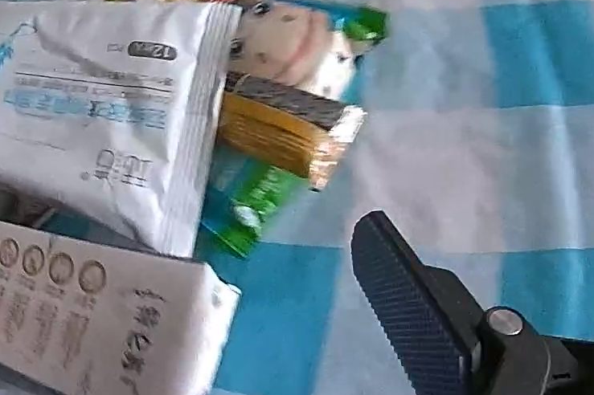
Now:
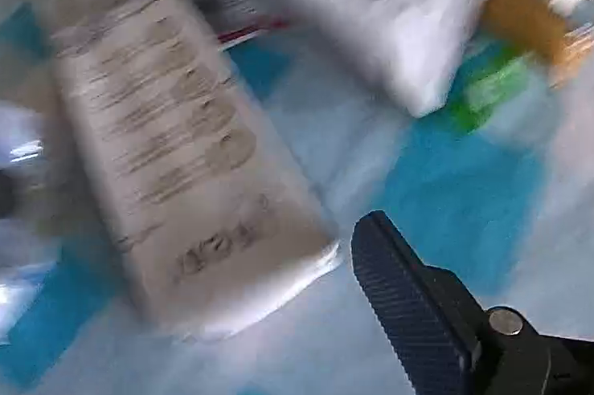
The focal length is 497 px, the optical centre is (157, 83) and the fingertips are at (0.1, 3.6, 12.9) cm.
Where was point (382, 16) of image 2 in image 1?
[115, 189]
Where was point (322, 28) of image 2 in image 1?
[72, 213]
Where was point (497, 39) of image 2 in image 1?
[250, 156]
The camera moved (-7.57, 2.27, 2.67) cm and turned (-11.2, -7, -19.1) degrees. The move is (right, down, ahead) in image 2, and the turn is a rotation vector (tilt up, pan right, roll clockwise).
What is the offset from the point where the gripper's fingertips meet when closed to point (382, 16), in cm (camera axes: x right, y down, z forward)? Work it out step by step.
Same point in image 1: (115, 189)
Lens distortion: too large to triangulate
Depth ≈ 15.8 cm
Right of the camera ≈ 7.8 cm
Down from the camera ≈ -2.3 cm
From the fingertips = (right, down, depth) − fingertips = (7.8, -2.3, 15.8) − (0.1, 3.6, 12.9) = (7.7, -5.9, 2.9) cm
Between the fingers? no
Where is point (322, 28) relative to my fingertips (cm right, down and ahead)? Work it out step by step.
Same point in image 1: (72, 213)
Lens distortion: small
Corrected for the turn = (72, 213) rotated by (11.2, 7, 19.1) degrees = (114, 90)
Disparity in x = 114 − 322 = -208 px
Pixels from centre = 114 − 157 = -43 px
Depth = (focal length × move right − pixels from centre × move ahead) / disparity = (497 × (-7.57) − (-43) × 2.67) / (-208) = (-3762.29 − (-114.81)) / (-208) = -3647.48 / (-208) = 17.5 cm
Right of the camera ≈ 6.1 cm
Down from the camera ≈ -2.0 cm
From the fingertips = (right, down, depth) − fingertips = (6.1, -2.0, 17.5) − (0.1, 3.6, 12.9) = (6.0, -5.6, 4.6) cm
Between the fingers? no
